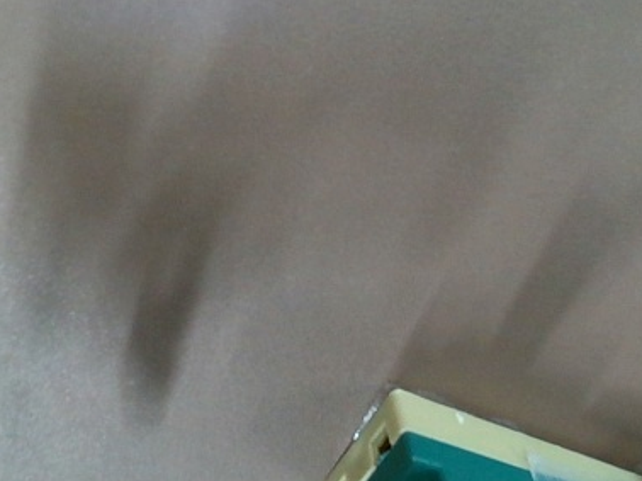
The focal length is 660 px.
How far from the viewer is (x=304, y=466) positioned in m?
0.18

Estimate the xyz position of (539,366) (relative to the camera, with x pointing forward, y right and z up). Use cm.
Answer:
(17.6, 5.9, -3.4)

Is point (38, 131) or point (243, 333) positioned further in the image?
point (243, 333)

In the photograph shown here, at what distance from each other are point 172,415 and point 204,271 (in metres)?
0.04

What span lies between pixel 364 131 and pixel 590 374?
0.316ft

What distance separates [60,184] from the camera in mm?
140

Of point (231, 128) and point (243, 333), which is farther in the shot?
point (243, 333)

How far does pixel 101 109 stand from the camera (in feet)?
0.44

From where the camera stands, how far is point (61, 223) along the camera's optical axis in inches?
5.67

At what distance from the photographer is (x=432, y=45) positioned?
0.14 m

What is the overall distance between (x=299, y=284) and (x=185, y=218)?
0.03 m

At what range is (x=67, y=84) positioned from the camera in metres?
0.13

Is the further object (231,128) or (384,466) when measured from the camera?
(384,466)

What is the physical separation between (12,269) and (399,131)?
91mm

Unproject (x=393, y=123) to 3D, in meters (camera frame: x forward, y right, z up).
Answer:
(0.142, 0.015, 0.025)

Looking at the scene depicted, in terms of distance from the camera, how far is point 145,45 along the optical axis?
13.0 cm

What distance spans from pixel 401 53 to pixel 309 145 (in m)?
0.03

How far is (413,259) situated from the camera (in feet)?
0.52

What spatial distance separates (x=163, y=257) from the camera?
150 millimetres

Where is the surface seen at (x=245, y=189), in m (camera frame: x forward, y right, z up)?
(0.145, -0.016, 0.011)

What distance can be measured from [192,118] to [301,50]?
0.03 m
